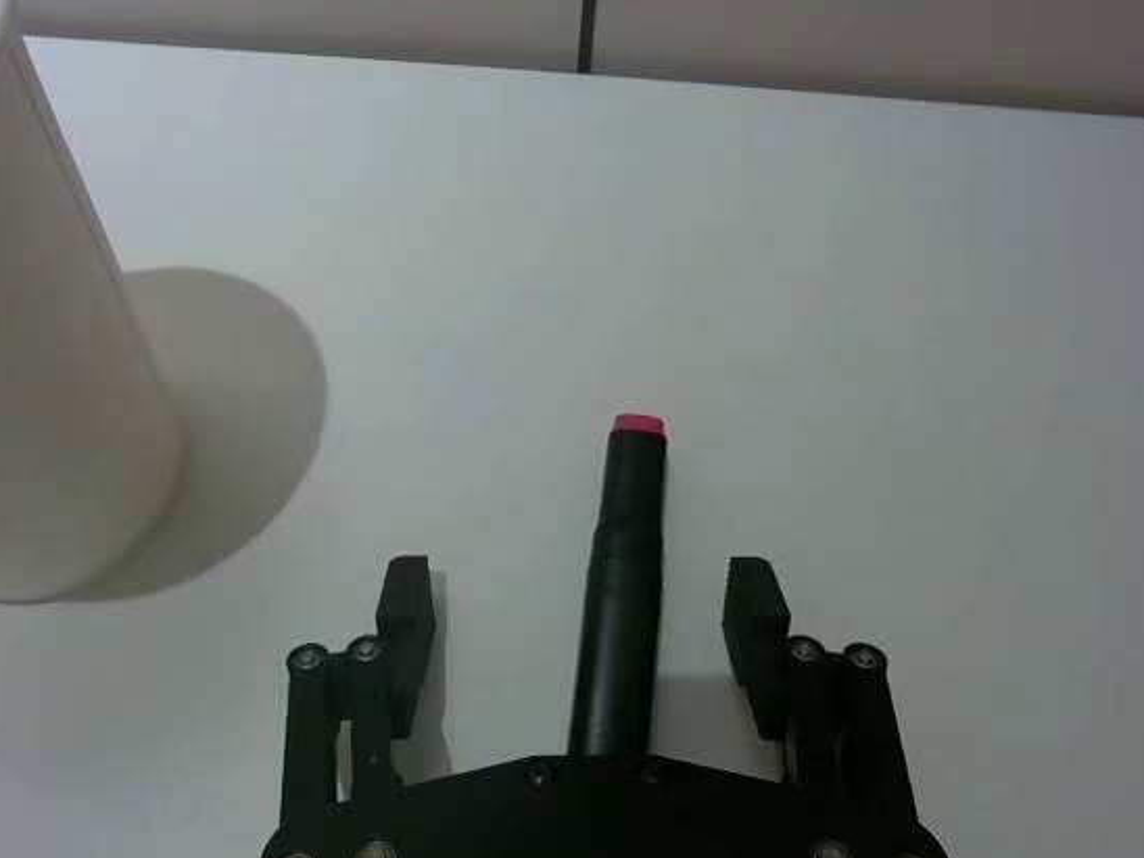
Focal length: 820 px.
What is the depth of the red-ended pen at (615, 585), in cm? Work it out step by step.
Real size ≈ 1.5 cm
Edges: (586, 582), (661, 590)
Size in pixels = sqrt((661 - 586)^2 + (590 - 582)^2) = 75 px
Depth = focal length * real size / size in pixels = 820 * 1.5 / 75 = 16.4 cm
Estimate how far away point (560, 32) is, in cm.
26.3
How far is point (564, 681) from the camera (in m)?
0.164
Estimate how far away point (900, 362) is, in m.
0.206
